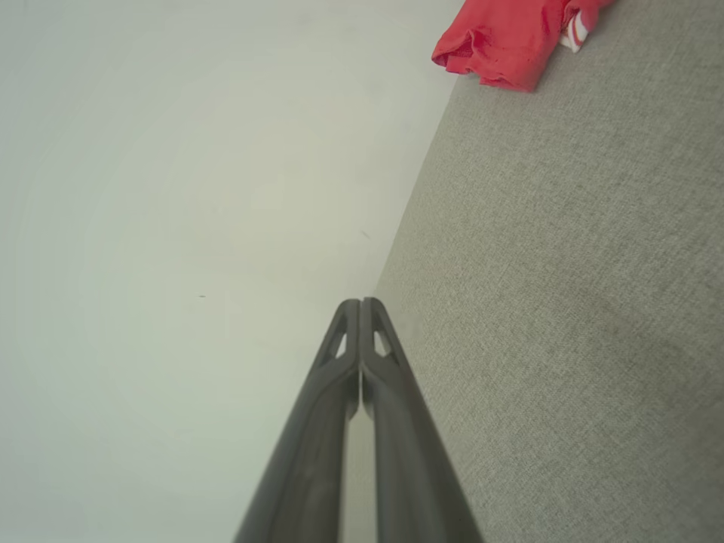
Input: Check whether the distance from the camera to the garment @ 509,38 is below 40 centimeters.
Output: Yes
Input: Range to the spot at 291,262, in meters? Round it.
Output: I'd say 0.64 meters.
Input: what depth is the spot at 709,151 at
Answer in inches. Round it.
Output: Around 5 inches.
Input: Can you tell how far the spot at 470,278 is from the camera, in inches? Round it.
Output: Roughly 10 inches from the viewpoint.
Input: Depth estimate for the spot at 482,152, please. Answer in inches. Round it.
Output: The depth is 12 inches.
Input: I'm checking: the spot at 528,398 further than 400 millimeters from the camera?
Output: No
